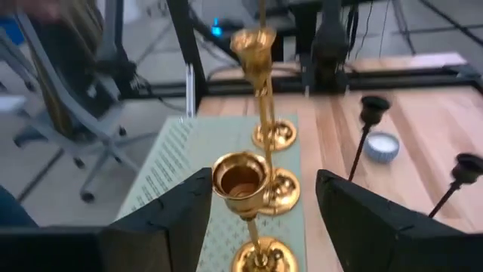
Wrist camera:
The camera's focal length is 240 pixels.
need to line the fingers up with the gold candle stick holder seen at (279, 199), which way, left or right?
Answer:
Right
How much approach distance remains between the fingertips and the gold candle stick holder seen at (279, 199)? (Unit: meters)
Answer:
0.145 meters
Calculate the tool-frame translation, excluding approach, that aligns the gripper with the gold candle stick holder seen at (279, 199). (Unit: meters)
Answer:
Right by 0.033 meters and down by 0.111 meters
